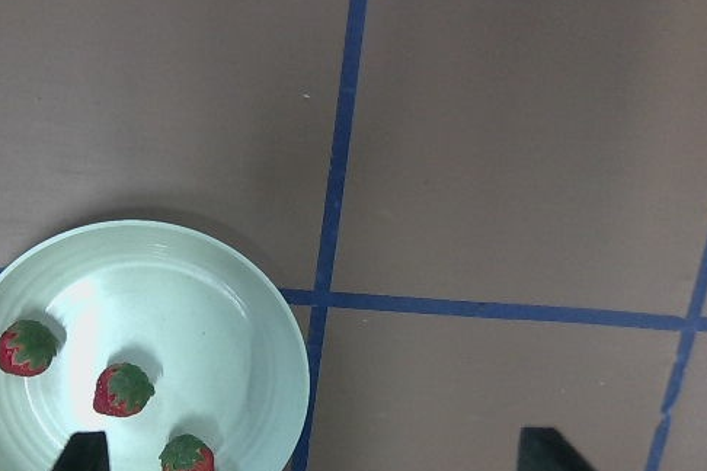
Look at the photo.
The distance separating the plate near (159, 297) from the fingertips is 24.2 cm.
Measured at the fingertips, my distance to the strawberry near (185, 457) is 25.3 cm.
